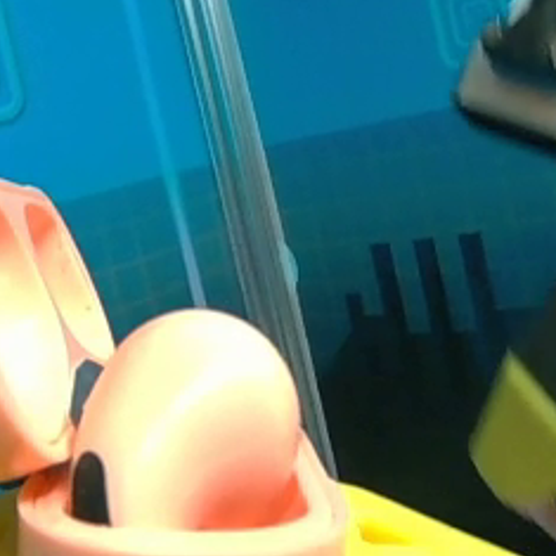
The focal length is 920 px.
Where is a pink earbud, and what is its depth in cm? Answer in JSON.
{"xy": [190, 431], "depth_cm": 5.9}
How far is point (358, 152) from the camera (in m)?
0.82
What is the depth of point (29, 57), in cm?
75.6
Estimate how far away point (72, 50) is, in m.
0.79
